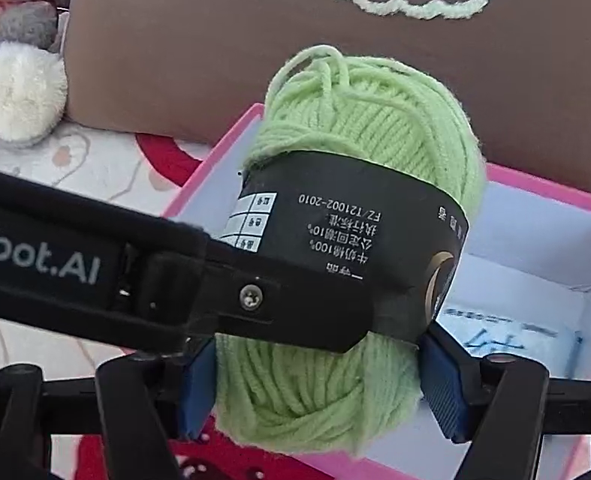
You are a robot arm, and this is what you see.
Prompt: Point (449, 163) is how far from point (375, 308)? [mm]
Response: 44 millimeters

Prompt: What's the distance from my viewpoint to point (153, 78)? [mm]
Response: 520 millimeters

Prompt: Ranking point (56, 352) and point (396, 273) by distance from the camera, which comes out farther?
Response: Point (56, 352)

